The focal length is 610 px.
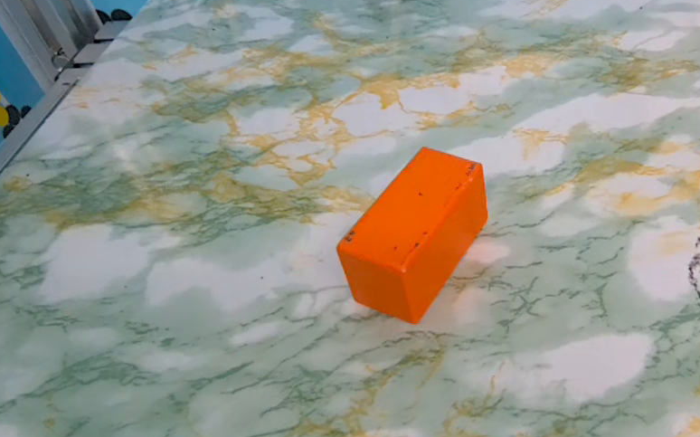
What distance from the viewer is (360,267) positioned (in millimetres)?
227

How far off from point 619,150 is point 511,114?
61 mm

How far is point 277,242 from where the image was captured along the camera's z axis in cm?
28.1

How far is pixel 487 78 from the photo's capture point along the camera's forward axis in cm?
33.7

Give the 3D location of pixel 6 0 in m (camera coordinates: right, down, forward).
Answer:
(-0.193, -0.121, 0.448)

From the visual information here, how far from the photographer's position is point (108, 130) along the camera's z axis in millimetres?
367

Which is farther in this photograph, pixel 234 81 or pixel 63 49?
pixel 63 49

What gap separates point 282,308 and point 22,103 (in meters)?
0.274

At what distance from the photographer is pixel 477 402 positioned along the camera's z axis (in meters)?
0.202

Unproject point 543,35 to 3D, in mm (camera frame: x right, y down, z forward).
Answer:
(118, -105, 359)

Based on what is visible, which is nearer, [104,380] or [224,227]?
[104,380]

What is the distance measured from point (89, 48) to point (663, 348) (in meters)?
0.412

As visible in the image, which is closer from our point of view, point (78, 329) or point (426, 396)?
point (426, 396)

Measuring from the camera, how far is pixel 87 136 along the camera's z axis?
0.368 meters

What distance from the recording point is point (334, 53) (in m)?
0.384

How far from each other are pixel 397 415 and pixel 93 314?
0.134 meters

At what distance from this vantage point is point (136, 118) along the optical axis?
0.372 m

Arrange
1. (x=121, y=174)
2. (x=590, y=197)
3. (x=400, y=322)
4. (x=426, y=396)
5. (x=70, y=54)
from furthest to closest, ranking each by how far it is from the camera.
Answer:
(x=70, y=54)
(x=121, y=174)
(x=590, y=197)
(x=400, y=322)
(x=426, y=396)

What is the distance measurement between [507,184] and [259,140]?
13.2 centimetres

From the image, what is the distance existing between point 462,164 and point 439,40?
0.506 feet

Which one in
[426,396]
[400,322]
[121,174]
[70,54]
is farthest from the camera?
[70,54]

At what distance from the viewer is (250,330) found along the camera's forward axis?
0.822 feet

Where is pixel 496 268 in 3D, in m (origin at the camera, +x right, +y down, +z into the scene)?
(0.060, 0.019, 0.241)
